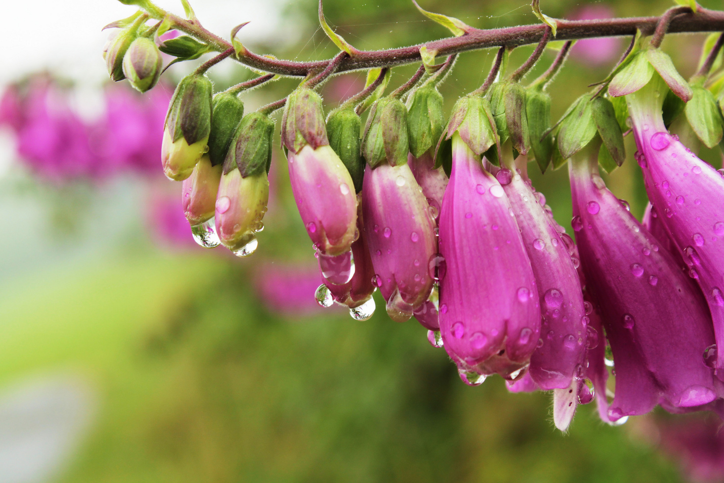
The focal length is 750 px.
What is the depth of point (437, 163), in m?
0.127
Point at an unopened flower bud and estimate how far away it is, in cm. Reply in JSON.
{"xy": [187, 127], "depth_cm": 11.7}
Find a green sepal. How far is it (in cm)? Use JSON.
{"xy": [539, 126], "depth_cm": 13.2}
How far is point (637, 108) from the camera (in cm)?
12.9
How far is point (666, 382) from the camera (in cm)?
12.2
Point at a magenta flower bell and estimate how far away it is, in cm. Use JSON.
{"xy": [641, 304], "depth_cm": 12.3}
